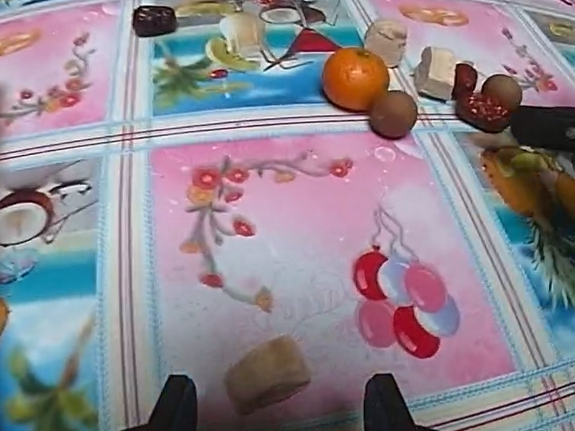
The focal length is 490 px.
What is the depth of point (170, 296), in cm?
16.7
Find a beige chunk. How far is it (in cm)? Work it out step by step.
Pixel: (271, 372)
Endpoints: (228, 394), (303, 357)
Size in the image = sqrt((303 - 228)^2 + (394 - 357)^2) = 84 px
True size ≈ 2.7 cm
Depth = focal length * true size / size in the image = 490 * 2.7 / 84 = 15.8 cm
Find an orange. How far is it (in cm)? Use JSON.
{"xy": [354, 76], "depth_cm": 20.8}
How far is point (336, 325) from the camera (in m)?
0.165
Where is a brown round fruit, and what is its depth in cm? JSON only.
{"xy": [394, 111], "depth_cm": 20.4}
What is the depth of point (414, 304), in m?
0.172
